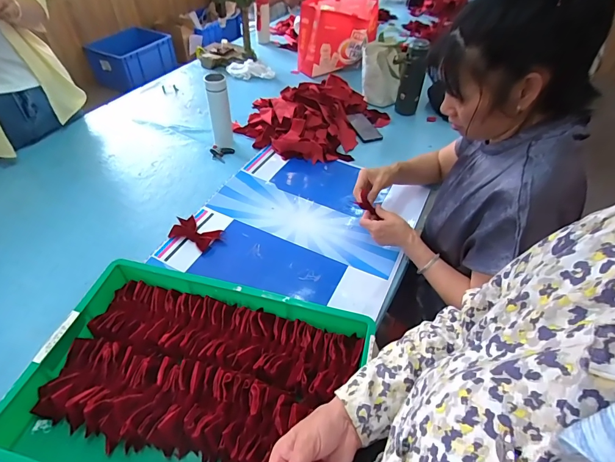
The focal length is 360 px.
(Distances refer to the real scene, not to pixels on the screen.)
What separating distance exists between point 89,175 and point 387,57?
1127mm

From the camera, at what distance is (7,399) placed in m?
0.569

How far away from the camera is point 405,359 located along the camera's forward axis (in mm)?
425

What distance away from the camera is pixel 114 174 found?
3.582 feet

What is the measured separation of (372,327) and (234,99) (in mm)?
1224

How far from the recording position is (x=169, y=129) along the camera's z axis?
4.160 feet

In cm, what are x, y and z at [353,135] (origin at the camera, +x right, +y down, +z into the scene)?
(16.2, -33.7, 126.7)

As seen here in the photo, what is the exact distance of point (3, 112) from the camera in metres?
1.045

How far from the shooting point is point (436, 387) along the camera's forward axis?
29.2 cm

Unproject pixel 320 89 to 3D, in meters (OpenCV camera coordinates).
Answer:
(0.044, -0.499, 1.270)

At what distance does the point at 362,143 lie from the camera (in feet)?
4.039

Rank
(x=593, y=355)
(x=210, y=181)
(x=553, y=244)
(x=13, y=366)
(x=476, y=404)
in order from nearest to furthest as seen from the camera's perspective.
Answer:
1. (x=593, y=355)
2. (x=476, y=404)
3. (x=553, y=244)
4. (x=13, y=366)
5. (x=210, y=181)

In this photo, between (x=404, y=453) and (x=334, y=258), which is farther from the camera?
(x=334, y=258)

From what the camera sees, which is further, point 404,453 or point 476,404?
point 404,453

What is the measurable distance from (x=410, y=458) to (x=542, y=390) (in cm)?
12.2

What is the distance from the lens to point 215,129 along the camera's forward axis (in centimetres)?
117.5

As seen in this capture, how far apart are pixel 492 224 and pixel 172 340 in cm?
61.8

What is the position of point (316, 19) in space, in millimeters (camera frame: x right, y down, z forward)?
(39, -862, 1471)

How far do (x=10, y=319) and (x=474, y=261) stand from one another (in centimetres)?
93.4

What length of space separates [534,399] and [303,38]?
65.29 inches

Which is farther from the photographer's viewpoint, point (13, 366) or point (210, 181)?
point (210, 181)

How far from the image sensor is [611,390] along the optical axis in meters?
0.164

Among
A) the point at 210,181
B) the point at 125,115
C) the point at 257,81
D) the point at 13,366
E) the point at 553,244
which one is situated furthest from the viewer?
the point at 257,81
